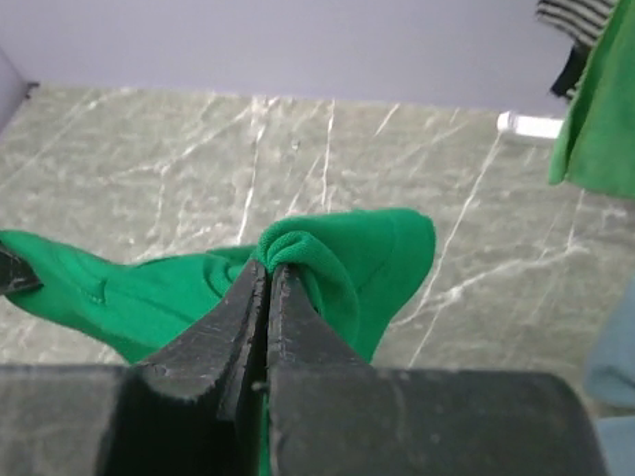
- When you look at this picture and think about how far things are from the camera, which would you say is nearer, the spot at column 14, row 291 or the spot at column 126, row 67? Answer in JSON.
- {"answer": "spot at column 14, row 291"}
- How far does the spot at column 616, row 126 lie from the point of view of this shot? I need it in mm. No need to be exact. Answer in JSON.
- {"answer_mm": 457}
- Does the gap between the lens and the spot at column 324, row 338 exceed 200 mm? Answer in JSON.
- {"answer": false}
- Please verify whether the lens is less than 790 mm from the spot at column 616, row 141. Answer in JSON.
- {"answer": true}
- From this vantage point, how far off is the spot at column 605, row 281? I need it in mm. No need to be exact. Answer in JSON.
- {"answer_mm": 573}
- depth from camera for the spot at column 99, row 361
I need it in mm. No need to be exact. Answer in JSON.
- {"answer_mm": 617}
